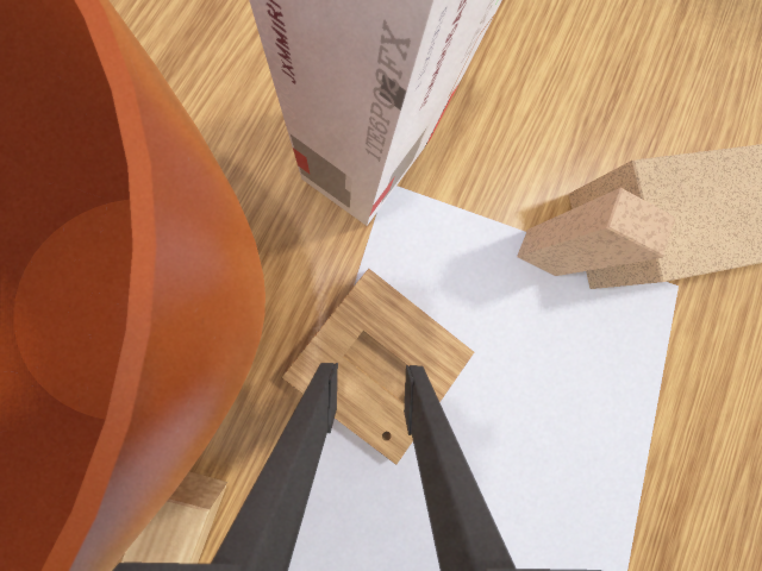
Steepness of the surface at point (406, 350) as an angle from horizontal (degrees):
0°
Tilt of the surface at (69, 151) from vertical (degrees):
14°
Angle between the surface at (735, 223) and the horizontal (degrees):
0°
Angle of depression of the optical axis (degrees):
81°
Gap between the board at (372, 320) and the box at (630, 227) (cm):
7.4 centimeters
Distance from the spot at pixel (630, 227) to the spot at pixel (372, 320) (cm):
13.9 centimeters
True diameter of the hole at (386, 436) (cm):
0.6 centimeters
